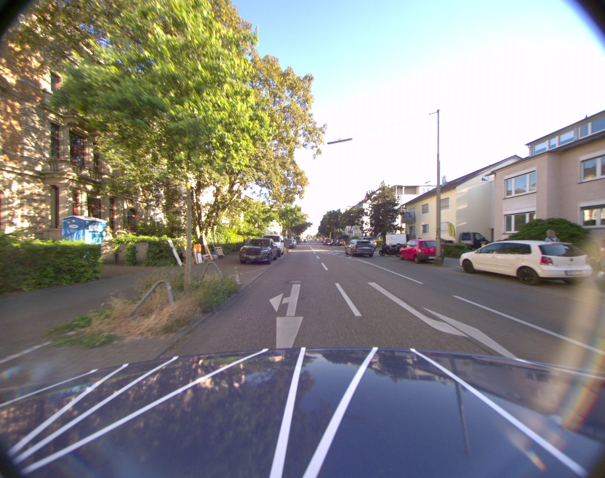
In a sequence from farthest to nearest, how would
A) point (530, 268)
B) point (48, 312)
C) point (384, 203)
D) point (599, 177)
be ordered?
1. point (384, 203)
2. point (599, 177)
3. point (530, 268)
4. point (48, 312)

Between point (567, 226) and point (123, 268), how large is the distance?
87.3ft

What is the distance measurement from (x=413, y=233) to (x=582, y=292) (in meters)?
32.2

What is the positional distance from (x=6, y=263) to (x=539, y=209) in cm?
2745

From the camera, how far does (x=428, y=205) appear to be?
3234 centimetres

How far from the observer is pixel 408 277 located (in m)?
8.96

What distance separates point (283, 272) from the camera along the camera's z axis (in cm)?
1078

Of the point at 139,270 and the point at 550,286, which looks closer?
the point at 550,286

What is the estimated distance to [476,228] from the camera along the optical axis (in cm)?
2605

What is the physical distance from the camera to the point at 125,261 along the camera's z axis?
35.1 feet

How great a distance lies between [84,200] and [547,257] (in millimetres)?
21687

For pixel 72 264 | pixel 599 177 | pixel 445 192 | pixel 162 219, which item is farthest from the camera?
pixel 445 192

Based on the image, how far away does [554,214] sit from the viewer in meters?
15.5

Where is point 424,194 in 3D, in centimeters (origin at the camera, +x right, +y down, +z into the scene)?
(2110, -816, 3709)

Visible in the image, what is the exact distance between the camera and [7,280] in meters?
5.09

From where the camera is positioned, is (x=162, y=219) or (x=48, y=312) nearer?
(x=48, y=312)

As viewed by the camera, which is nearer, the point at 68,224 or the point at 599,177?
the point at 68,224

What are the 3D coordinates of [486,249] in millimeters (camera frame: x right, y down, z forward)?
(7557, 343, 8784)

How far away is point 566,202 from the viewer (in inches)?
593

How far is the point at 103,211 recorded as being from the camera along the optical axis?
13970 mm

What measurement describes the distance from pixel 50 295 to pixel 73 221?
7.14m

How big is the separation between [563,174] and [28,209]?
33228mm

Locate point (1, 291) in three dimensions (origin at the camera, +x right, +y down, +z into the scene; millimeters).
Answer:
(-7248, 1194, 5088)
